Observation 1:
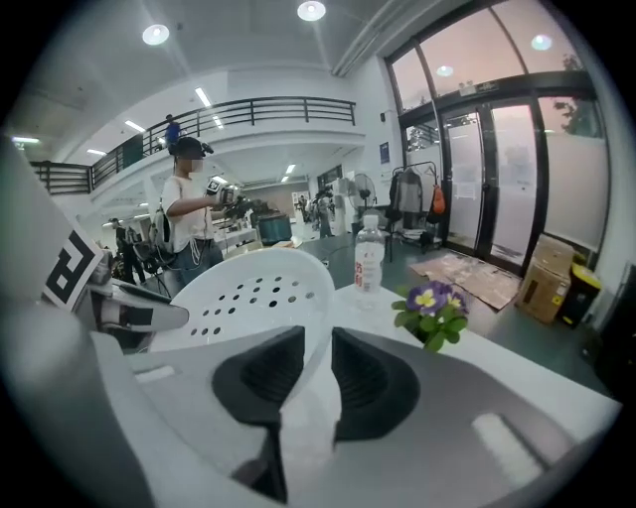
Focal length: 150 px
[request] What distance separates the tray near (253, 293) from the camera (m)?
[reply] About 0.16 m
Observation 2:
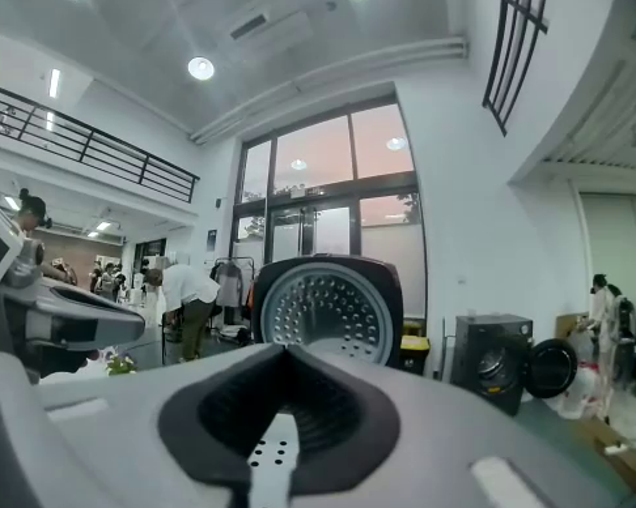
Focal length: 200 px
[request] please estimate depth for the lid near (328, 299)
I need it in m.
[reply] About 0.31 m
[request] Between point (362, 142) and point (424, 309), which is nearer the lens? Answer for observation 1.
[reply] Point (424, 309)
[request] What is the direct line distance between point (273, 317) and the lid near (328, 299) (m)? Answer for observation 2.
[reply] About 0.11 m
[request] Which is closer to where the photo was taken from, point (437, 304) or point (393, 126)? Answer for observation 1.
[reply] Point (437, 304)
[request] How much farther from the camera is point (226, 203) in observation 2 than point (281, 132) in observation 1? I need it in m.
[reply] 1.10 m
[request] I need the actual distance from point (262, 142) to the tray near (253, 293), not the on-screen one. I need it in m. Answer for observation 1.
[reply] About 3.59 m
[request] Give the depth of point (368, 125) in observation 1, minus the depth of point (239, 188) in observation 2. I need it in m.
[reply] -1.13 m
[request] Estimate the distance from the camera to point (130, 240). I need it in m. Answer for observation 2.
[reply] About 4.70 m
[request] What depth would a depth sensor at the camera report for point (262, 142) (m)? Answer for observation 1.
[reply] About 2.58 m
